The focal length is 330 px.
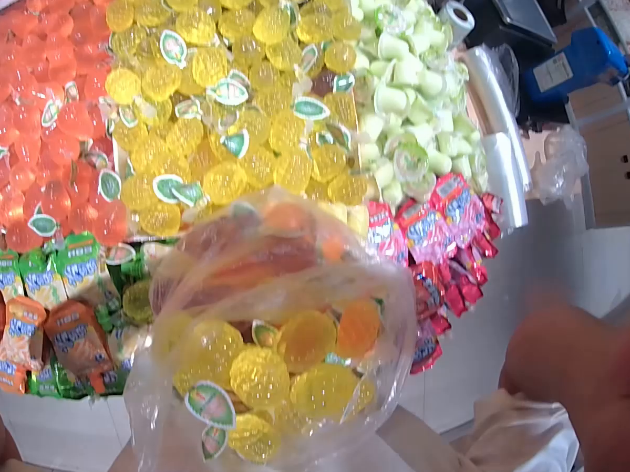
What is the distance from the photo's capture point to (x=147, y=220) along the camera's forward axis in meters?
0.34

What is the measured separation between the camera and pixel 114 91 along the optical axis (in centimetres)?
29.6

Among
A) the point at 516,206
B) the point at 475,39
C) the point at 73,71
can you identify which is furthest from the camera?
the point at 475,39

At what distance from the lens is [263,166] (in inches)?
14.15

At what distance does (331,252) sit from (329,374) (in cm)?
11.3

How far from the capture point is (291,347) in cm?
25.1

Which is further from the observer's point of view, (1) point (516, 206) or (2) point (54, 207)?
(1) point (516, 206)

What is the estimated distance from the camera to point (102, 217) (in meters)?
0.31

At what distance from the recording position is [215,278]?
27.4cm

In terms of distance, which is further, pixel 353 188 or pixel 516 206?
pixel 516 206

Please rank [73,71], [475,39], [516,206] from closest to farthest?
1. [73,71]
2. [516,206]
3. [475,39]

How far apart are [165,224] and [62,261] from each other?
15.2 centimetres

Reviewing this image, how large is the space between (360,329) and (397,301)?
37mm

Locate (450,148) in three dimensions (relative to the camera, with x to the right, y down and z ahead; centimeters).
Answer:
(21.0, -12.9, 45.2)

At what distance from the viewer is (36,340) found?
0.29 m

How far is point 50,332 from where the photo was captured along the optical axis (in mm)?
300

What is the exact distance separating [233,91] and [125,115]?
139 mm

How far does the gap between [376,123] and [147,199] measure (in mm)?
310

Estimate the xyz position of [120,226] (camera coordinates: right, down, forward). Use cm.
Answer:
(-22.2, -1.0, 32.4)

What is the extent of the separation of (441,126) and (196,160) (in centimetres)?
35.4

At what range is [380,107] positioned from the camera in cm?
40.1

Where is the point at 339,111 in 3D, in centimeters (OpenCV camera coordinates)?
(3.4, -15.8, 39.4)
